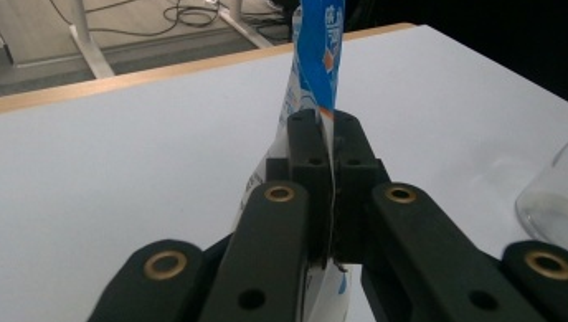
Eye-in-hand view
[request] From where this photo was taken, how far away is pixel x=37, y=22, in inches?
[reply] 64.7 inches
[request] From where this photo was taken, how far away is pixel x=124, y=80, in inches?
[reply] 15.1 inches
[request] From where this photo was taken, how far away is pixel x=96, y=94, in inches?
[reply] 12.9 inches
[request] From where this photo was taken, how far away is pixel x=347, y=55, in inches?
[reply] 18.4 inches
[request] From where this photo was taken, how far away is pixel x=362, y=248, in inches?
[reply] 3.4 inches
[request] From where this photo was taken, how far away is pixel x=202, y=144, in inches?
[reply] 12.0 inches
